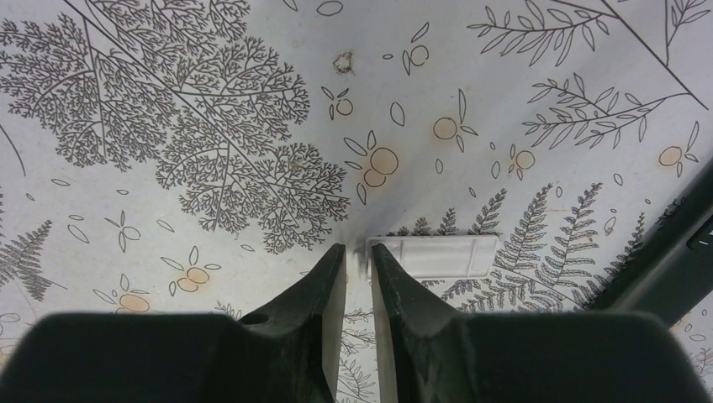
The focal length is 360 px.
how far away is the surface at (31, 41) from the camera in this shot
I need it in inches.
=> Estimated at 4.2 in.
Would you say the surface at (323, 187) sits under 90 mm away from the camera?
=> No.
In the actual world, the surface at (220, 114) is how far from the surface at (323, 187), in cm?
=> I'd say 4.3 cm.
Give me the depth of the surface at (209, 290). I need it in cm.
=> Its depth is about 16.4 cm.
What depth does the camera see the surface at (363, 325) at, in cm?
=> I'd estimate 18.0 cm.
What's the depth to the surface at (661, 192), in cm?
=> Approximately 14.4 cm.
